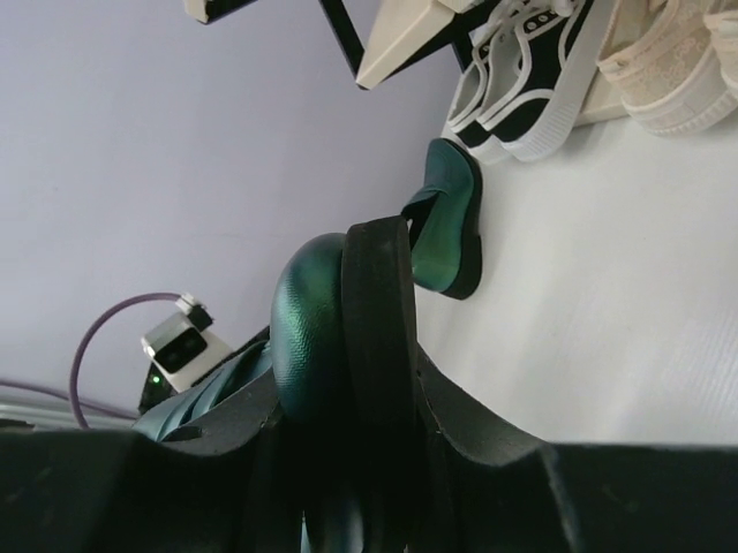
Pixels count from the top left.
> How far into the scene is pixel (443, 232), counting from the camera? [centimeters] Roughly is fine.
About 63 cm
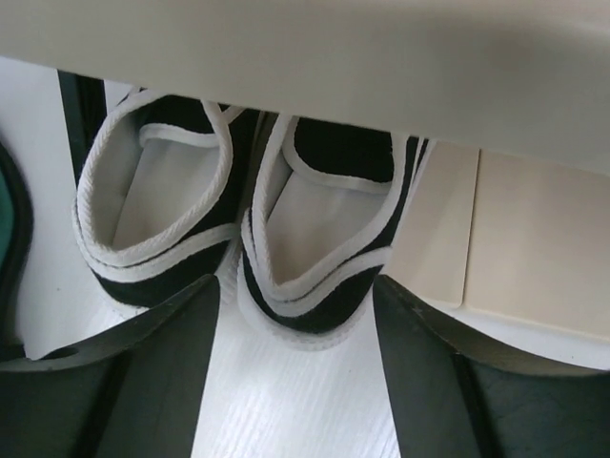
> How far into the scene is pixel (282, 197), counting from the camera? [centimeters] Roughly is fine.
About 17 cm
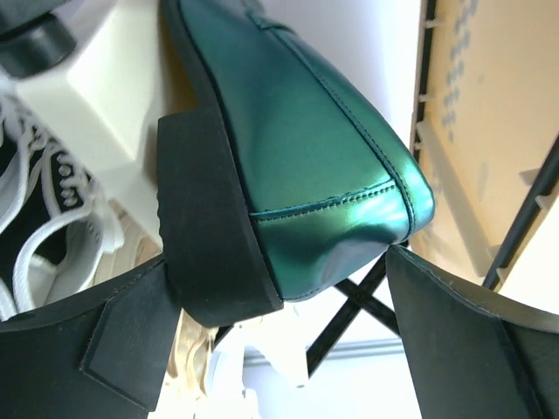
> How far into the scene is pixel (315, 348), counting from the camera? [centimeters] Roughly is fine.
About 50 cm
